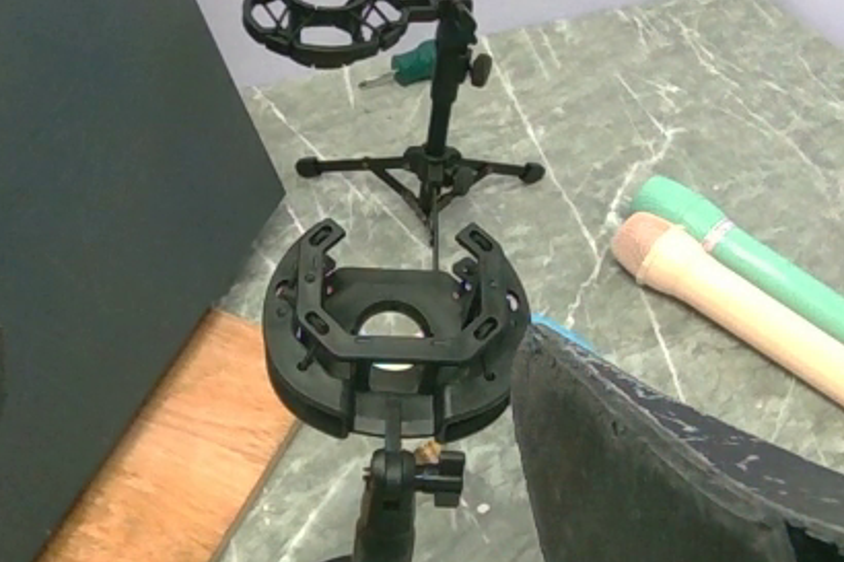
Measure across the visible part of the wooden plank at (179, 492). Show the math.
True span ≈ 8.5 cm
Endpoints: (115, 449), (233, 528)
Span in pixels = √((233 − 115)² + (528 − 449)²) = 142 px
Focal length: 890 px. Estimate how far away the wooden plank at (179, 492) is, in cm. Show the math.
Distance from the camera = focal length × true span ÷ span in pixels = 890 × 8.5 ÷ 142 = 53.3 cm
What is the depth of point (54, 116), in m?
0.479
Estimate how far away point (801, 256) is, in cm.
66.5
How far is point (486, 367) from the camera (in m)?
0.335
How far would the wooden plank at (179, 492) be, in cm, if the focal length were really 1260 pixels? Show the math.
Distance from the camera = focal length × true span ÷ span in pixels = 1260 × 8.5 ÷ 142 = 75.4 cm
